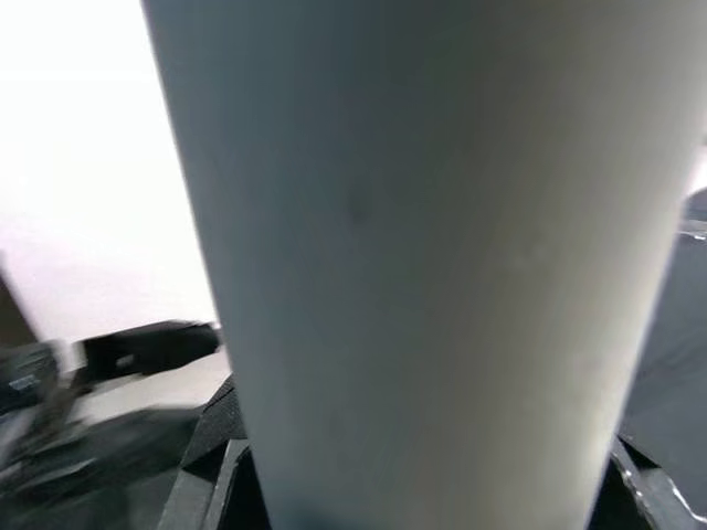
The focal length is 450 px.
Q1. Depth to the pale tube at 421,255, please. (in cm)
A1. approximately 4.6 cm

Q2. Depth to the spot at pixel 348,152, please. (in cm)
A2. approximately 4.4 cm

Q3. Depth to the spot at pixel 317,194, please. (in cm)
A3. approximately 4.6 cm

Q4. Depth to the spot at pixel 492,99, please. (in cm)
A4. approximately 4.2 cm

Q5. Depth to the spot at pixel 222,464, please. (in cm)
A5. approximately 6.5 cm

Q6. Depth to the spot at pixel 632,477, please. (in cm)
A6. approximately 6.5 cm

